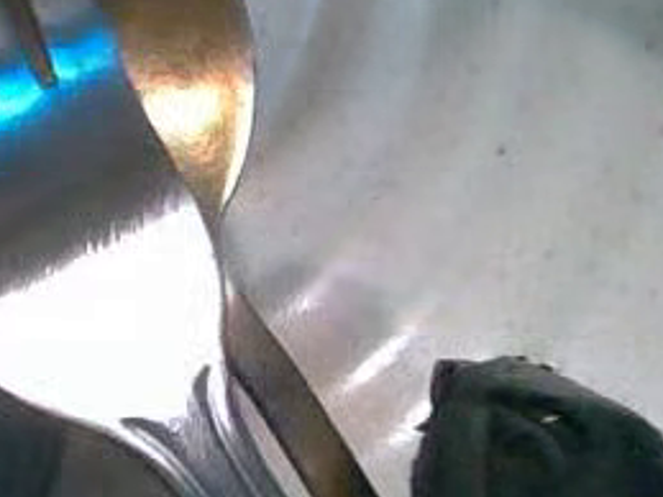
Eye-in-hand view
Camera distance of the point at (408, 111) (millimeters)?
122

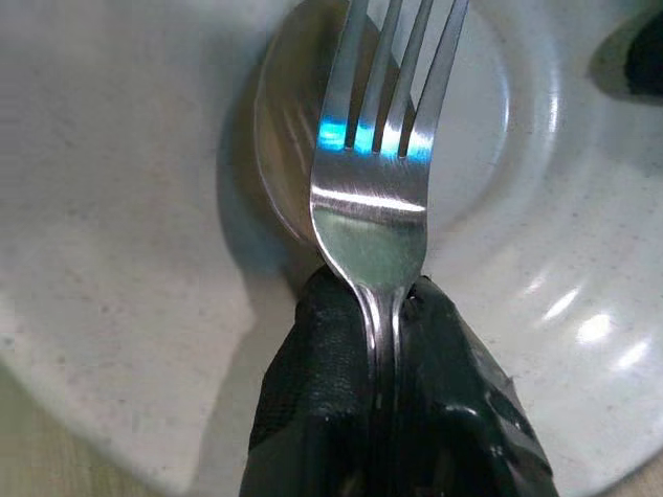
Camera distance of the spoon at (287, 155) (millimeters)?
96

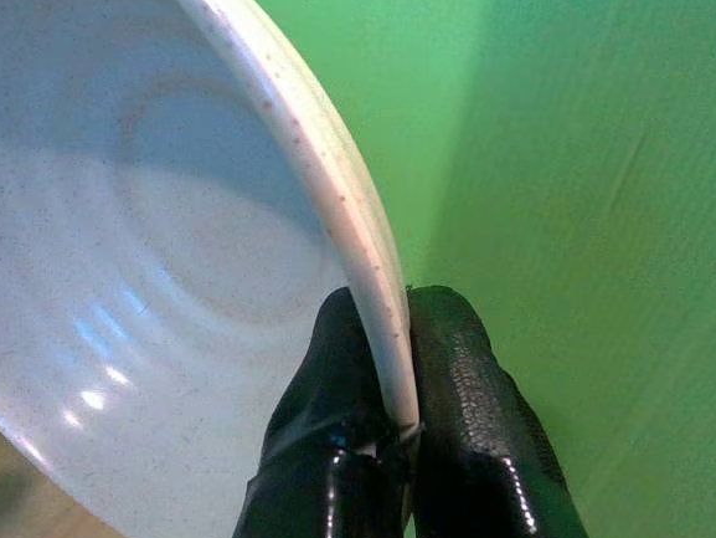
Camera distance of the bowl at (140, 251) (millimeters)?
150

